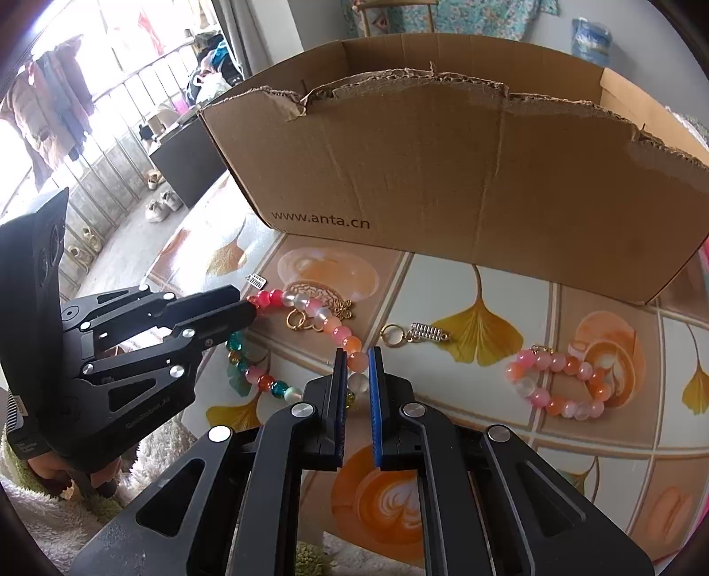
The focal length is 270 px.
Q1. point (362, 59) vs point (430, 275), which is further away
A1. Farther: point (362, 59)

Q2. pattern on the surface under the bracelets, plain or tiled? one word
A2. tiled

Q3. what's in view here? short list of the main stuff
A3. cardboard box, beaded bracelets, small metal rings and chain, grippers

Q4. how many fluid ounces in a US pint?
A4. 16 fluid ounces

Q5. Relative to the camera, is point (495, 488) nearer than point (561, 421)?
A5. Yes.

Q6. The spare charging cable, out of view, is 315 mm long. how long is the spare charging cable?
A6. The spare charging cable is 315 mm long.

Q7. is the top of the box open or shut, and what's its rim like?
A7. open, with a torn, ragged rim

